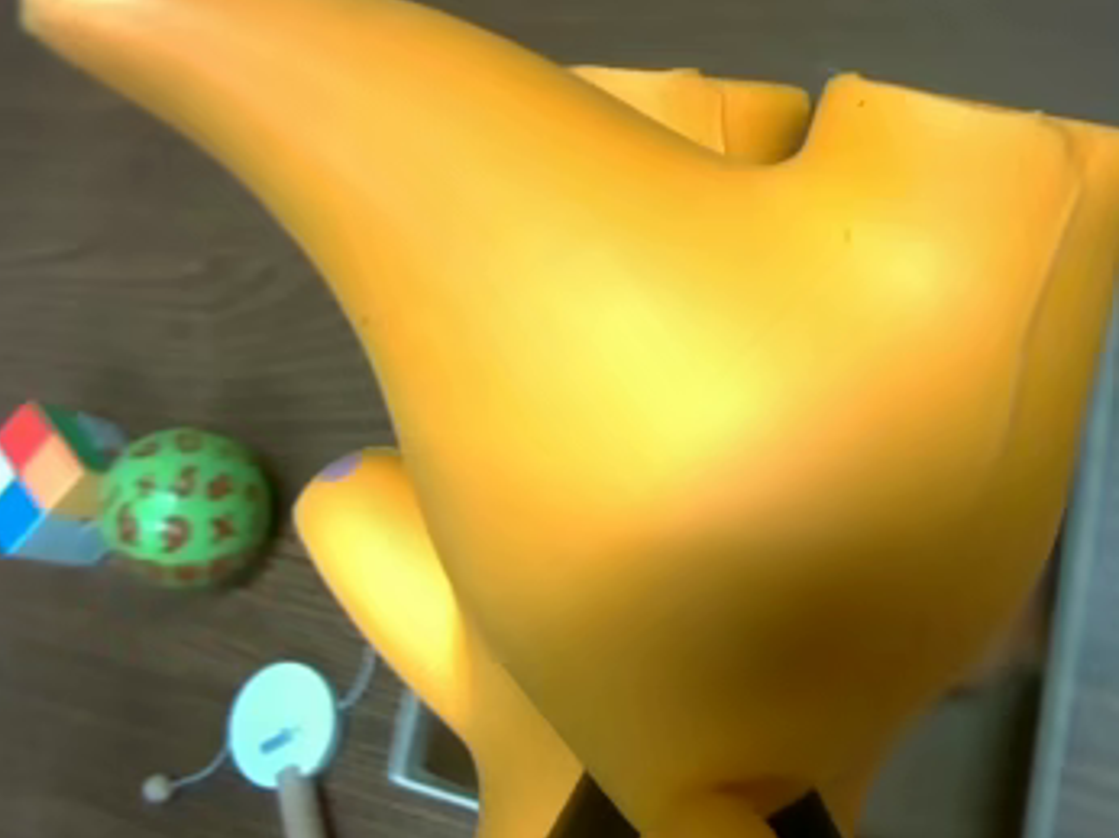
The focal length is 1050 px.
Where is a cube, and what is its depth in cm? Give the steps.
Position in the image: (27, 483)
Edge pixels: (23, 559), (49, 406)
Apparent size = sqrt((49 - 23)^2 + (559 - 406)^2) = 155 px
True size: about 6.7 cm
Distance = focal length * true size / apparent size = 1050 * 6.7 / 155 = 45.4 cm
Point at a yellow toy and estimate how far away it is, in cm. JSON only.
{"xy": [722, 305], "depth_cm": 7.4}
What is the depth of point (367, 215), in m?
0.07
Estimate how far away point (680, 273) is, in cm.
7.4
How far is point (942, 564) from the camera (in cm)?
8.1
